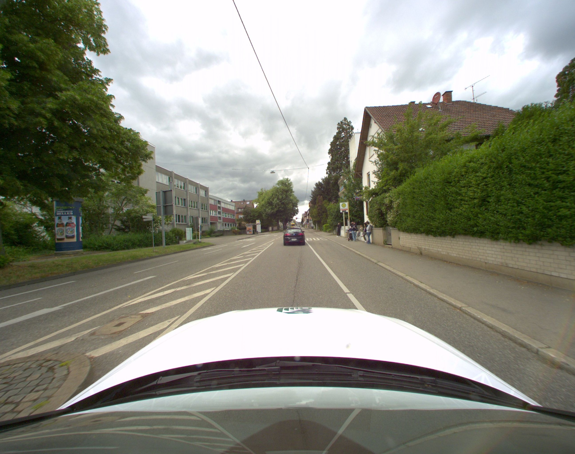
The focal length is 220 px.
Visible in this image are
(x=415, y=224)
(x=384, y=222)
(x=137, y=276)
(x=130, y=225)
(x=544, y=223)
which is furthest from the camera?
(x=130, y=225)

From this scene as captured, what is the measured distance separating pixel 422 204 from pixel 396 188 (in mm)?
2349

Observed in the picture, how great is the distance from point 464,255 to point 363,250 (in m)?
4.91

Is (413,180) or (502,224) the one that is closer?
(502,224)

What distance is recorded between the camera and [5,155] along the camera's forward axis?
7764 mm

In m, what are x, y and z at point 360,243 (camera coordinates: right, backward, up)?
(4.58, -14.32, -1.20)

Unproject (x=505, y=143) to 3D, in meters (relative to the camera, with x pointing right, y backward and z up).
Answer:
(4.56, -4.57, 1.72)

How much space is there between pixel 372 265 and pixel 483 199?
3.50 meters

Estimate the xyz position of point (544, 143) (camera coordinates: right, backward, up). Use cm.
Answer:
(458, -390, 146)

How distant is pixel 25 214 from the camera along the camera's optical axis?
15711mm

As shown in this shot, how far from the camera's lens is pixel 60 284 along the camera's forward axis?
675 centimetres

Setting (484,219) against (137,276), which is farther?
(137,276)

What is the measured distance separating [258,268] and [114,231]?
22363mm

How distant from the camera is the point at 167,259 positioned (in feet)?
39.2

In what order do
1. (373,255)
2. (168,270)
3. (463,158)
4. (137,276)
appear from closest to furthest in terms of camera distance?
(463,158) → (137,276) → (168,270) → (373,255)

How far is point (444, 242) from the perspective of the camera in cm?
738

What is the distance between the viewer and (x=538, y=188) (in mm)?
3966

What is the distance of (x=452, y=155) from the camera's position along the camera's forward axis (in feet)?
20.7

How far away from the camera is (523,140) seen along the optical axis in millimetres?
4271

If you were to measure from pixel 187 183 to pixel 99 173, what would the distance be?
104 ft

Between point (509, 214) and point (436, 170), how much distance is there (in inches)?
118

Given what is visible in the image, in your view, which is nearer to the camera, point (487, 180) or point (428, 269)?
point (487, 180)

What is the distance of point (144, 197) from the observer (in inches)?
901
